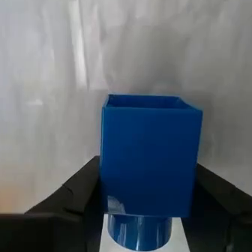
From where the picture was taken, the blue block located at (149, 162) is about 7.6 centimetres away.
Comparing how far the spot at (143, 172) and the spot at (124, 31) are from the camera, the nearer is the spot at (143, 172).
Going straight from the spot at (143, 172) to the blue block located at (149, 162) covers 0.4 centimetres.
